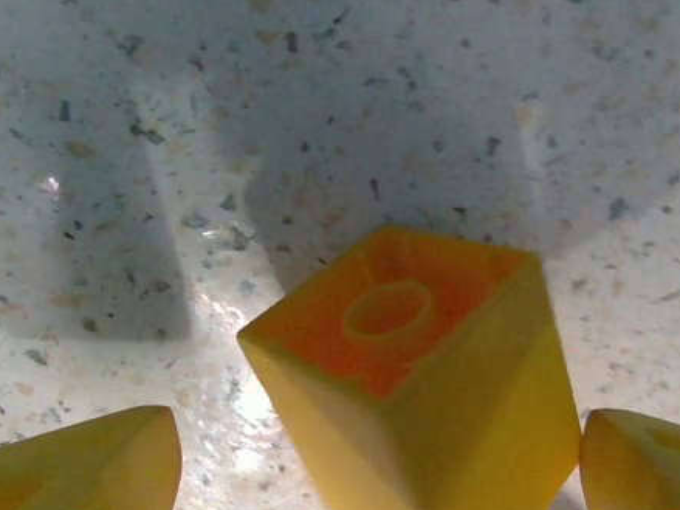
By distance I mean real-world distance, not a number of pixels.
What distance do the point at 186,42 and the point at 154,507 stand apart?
67mm

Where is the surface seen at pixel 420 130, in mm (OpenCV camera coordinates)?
(13, -20, 96)

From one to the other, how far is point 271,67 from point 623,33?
56mm

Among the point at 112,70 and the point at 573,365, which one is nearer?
the point at 112,70

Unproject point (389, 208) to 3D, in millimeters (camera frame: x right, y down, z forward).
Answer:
(8, -8, 101)

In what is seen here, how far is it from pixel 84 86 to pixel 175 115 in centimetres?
1.3

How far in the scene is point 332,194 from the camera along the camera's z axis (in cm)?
9.9

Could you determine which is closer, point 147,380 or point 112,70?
point 112,70

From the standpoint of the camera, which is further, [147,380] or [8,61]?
[147,380]

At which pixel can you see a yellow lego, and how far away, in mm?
(415, 391), 73 mm

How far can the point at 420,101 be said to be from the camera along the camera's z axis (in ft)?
0.307

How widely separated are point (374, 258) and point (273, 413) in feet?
0.129

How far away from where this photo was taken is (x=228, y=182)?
0.314 ft

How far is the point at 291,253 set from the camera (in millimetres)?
102

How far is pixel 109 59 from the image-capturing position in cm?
8.6

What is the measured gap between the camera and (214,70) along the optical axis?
3.47 inches

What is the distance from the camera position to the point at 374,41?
0.089 m

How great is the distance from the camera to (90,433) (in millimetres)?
83
